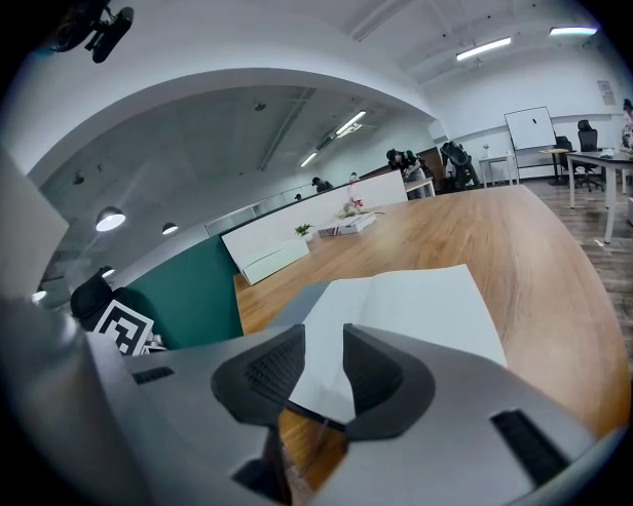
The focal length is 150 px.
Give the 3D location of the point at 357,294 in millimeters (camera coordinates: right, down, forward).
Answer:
(62, 63, 229)

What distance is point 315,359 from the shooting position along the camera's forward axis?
0.489 ft

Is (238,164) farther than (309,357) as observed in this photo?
Yes

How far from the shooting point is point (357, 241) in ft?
1.602

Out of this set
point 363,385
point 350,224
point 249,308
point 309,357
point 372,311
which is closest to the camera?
point 363,385

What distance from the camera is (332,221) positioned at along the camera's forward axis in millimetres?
1017

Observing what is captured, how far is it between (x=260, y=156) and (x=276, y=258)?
17.883ft

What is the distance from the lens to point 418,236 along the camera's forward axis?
1.110ft

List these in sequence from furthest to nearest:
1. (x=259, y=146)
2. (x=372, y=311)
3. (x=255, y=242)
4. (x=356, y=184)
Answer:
(x=259, y=146) → (x=356, y=184) → (x=255, y=242) → (x=372, y=311)

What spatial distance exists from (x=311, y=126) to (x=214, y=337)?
5.226 metres

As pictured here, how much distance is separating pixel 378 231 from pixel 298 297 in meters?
0.351

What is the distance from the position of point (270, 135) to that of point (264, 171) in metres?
1.886

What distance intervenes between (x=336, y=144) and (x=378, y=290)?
6494 mm

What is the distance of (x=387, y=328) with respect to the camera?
0.485ft

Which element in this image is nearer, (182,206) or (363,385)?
(363,385)

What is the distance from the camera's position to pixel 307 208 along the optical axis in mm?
923

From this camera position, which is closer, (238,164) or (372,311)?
(372,311)

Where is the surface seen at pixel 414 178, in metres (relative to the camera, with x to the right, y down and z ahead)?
(1.771, -1.363, 2.354)

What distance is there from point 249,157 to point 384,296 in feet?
18.541

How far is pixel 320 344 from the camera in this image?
0.549 ft

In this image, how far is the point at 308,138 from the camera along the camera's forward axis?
4.408 metres

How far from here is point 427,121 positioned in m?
2.827

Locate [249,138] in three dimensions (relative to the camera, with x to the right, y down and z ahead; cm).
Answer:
(-179.7, -300.1, 336.0)
